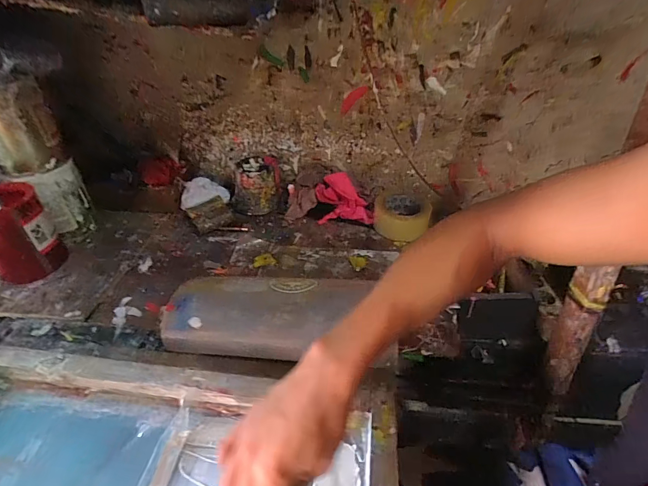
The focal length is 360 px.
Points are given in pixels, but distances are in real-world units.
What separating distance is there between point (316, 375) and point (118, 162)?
0.614m

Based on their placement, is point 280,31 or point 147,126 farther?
point 147,126

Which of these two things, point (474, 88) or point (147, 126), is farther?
point (147, 126)

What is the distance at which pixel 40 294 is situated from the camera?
588mm

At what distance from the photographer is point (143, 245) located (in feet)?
2.230

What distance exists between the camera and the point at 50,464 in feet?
1.313

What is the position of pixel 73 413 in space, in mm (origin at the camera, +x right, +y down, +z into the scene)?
(-300, 204, 443)

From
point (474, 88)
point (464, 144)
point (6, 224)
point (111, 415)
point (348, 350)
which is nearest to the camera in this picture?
point (348, 350)

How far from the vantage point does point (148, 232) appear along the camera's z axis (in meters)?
0.705

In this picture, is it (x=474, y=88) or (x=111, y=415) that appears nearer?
(x=111, y=415)

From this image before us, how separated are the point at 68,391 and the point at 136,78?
52.4cm

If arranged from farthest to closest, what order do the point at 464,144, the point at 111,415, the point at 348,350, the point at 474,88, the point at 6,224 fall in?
1. the point at 464,144
2. the point at 474,88
3. the point at 6,224
4. the point at 111,415
5. the point at 348,350

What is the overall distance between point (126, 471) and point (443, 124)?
707 millimetres

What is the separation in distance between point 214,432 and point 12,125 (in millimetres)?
547

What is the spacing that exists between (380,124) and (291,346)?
45.4 cm

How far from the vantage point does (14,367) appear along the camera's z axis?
0.451 meters

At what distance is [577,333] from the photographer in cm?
58.3

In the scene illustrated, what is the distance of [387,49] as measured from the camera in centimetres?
59.7

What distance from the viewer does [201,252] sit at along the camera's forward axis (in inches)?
26.26

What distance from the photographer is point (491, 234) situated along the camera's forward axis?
327 millimetres

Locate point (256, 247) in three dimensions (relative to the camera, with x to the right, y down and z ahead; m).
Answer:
(-0.124, 0.009, 0.668)

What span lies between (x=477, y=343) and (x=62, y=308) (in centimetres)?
70.7

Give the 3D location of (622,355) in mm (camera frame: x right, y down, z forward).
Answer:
(543, 204, 653)
